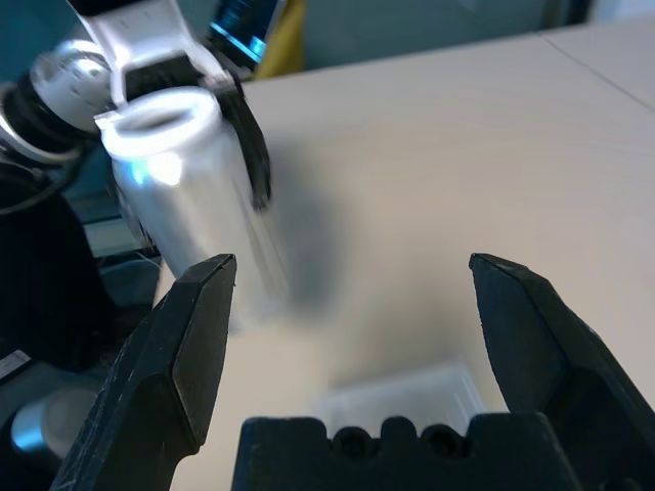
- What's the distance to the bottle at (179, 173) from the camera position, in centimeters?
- ~15.4 centimeters.
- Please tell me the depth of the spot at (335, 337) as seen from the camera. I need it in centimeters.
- ~32.5 centimeters.
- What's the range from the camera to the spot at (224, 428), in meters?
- ~0.283 meters.
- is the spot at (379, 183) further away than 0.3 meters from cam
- Yes.
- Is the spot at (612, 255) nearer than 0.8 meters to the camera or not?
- Yes.
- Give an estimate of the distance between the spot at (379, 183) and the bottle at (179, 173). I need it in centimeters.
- ~33.3 centimeters.
